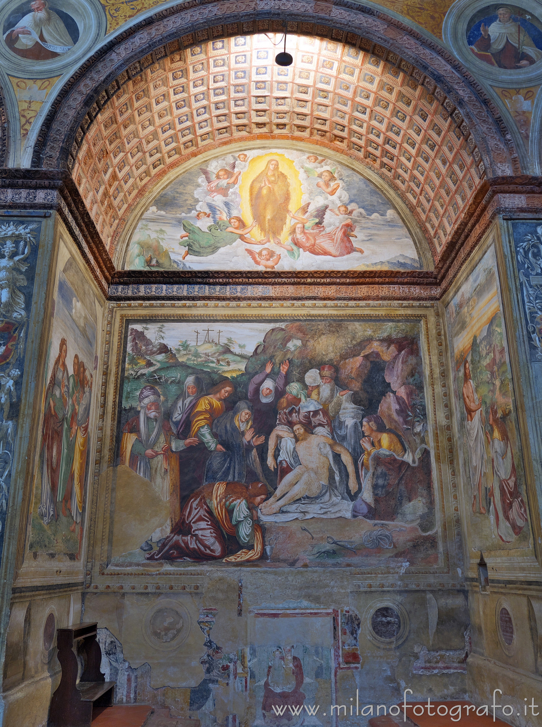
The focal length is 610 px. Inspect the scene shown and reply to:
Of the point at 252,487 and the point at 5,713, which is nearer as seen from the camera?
the point at 5,713

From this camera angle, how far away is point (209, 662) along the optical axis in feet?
32.2

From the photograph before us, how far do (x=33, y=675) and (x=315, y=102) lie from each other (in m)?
11.0

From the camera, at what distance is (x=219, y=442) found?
36.1ft

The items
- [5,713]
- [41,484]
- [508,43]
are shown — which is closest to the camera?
[5,713]

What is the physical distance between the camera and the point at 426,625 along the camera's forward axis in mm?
10039

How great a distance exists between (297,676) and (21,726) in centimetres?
427

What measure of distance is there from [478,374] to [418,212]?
13.8ft

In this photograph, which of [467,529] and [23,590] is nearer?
[23,590]

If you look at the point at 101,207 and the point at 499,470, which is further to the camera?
the point at 101,207

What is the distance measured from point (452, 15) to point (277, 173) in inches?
169

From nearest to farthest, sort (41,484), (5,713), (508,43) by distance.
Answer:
(5,713), (41,484), (508,43)

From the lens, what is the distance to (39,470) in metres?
8.30

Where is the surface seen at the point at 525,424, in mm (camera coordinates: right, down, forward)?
(3419, 813, 8156)

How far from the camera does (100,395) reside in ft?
36.6

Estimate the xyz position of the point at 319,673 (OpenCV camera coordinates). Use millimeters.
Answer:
(774, 4991, 9789)

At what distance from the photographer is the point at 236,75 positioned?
11.7 m

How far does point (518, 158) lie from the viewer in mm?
9422

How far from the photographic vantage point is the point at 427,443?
11102 millimetres

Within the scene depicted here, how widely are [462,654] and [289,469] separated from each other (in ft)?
13.4

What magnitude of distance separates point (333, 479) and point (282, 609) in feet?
7.71

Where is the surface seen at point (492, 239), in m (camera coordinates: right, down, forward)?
(3.42, -1.92, 9.40)

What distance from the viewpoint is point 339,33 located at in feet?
34.6
